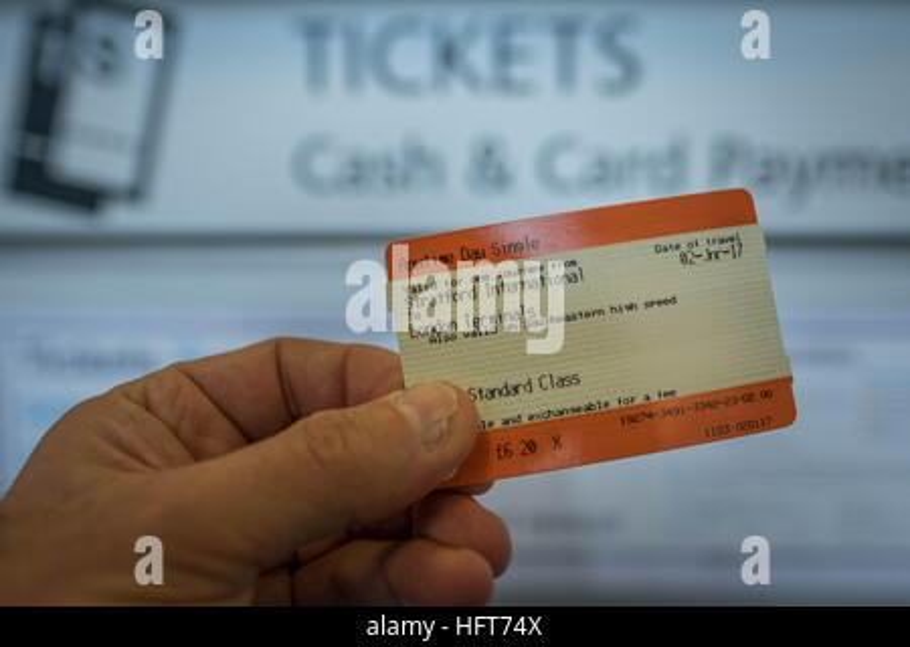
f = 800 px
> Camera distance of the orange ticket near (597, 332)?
17.8 centimetres
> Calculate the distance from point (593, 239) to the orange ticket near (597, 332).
2.1 centimetres
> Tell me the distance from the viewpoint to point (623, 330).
17.9 centimetres
